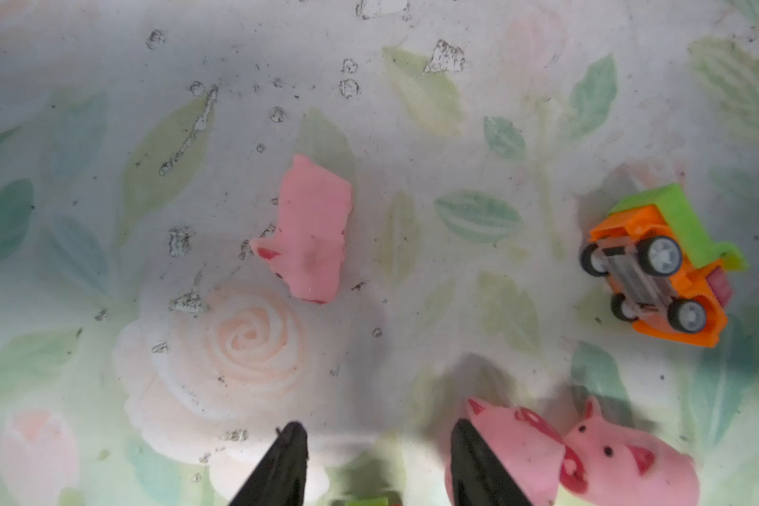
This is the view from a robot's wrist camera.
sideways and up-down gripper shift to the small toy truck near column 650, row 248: right 9.0 centimeters; up 3.9 centimeters
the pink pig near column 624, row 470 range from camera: 10.7 centimeters
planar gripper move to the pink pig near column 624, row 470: right 8.3 centimeters; down 2.3 centimeters
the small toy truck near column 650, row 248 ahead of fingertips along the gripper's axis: 3.1 centimeters
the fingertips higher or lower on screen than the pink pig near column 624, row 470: higher
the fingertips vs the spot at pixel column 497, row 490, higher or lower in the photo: higher
